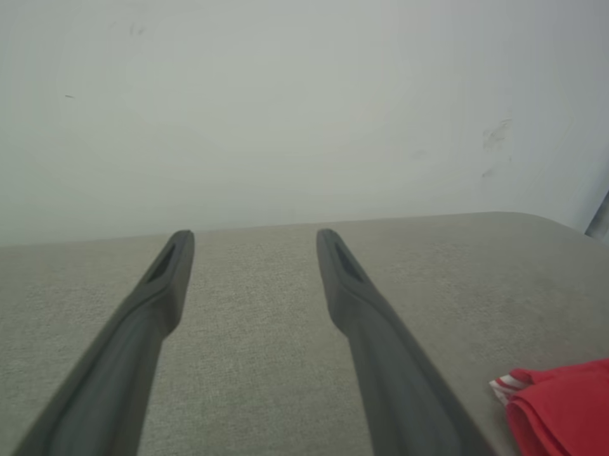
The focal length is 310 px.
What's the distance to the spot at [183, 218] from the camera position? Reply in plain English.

The spot at [183, 218] sits 22 in from the camera.

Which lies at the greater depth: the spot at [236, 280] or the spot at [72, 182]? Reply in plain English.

When the spot at [236, 280] and the spot at [72, 182] are compared by camera distance, the farther is the spot at [72, 182].

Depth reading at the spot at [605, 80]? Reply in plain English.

The z-distance from the camera to the spot at [605, 80] is 30 in.

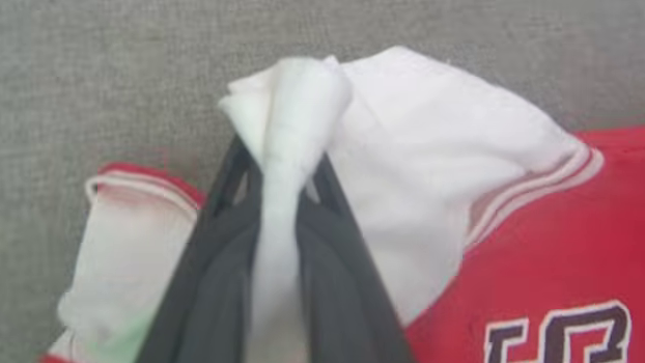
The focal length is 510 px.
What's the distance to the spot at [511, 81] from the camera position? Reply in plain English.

The spot at [511, 81] sits 9 in from the camera.

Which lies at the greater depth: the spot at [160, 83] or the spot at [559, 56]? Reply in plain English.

When the spot at [160, 83] and the spot at [559, 56] are compared by camera distance, the farther is the spot at [559, 56].

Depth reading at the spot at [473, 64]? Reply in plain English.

The z-distance from the camera to the spot at [473, 64] is 9 in.

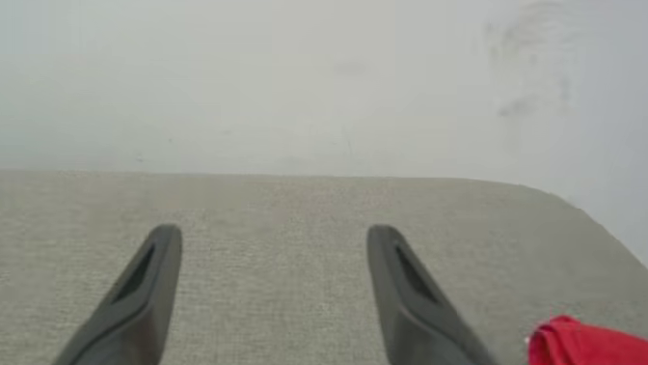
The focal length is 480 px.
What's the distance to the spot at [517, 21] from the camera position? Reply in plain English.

The spot at [517, 21] sits 22 in from the camera.

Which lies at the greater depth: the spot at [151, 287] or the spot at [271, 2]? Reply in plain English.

When the spot at [151, 287] and the spot at [271, 2] are compared by camera distance, the farther is the spot at [271, 2].

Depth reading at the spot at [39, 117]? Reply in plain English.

The z-distance from the camera to the spot at [39, 117] is 22 in.

